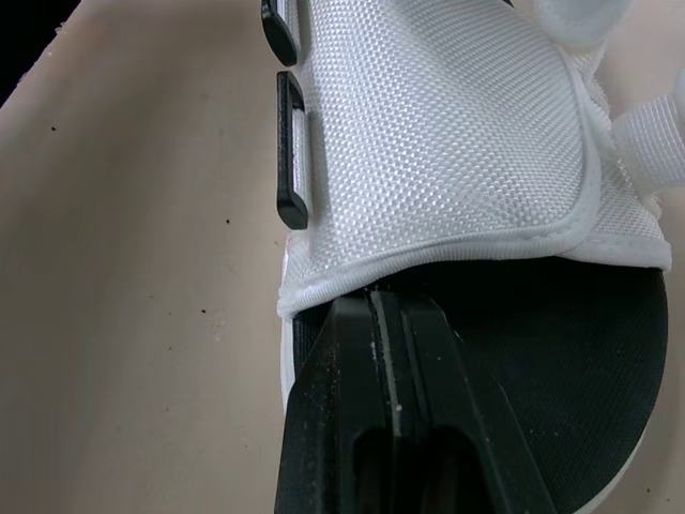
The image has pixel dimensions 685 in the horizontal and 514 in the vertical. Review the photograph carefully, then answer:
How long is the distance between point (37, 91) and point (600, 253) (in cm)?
23.4

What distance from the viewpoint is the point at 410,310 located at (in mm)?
76

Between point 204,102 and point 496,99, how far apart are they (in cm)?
13.9

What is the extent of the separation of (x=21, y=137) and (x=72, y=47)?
0.223 feet

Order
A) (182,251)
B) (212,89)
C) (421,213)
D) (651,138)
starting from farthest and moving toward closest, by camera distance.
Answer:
(212,89), (182,251), (651,138), (421,213)

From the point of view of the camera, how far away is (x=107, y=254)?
0.143 metres

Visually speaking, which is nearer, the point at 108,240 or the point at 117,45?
the point at 108,240

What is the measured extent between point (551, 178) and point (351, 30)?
0.188 feet

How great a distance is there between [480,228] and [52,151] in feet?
0.574

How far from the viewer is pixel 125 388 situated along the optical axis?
0.118 meters

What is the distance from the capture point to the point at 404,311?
0.075 metres

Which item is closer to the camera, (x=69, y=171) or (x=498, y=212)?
(x=498, y=212)

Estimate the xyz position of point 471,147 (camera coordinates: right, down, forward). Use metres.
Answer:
(0.026, -0.023, 0.085)

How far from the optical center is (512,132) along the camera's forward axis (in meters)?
0.091

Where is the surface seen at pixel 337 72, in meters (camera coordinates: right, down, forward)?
(-0.001, -0.044, 0.097)

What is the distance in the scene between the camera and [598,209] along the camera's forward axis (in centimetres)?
9.6

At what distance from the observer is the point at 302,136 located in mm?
90

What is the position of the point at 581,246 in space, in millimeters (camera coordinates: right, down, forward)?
(52, -3, 91)

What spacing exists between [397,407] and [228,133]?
0.500ft

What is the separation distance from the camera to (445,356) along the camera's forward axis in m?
0.064

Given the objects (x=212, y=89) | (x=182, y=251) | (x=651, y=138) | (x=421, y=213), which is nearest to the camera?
(x=421, y=213)

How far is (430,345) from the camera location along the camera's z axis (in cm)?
6.6

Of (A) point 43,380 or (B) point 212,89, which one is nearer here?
(A) point 43,380
